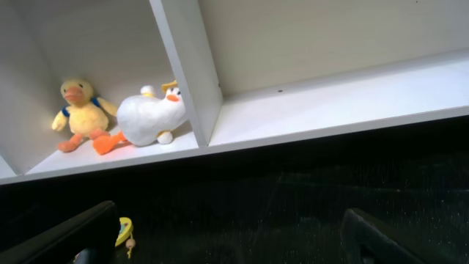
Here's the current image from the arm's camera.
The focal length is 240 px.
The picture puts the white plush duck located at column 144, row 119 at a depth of 34.1 cm.
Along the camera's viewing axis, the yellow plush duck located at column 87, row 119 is 43.1 cm out.
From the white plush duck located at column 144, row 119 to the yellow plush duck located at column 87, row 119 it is 16.3 cm.
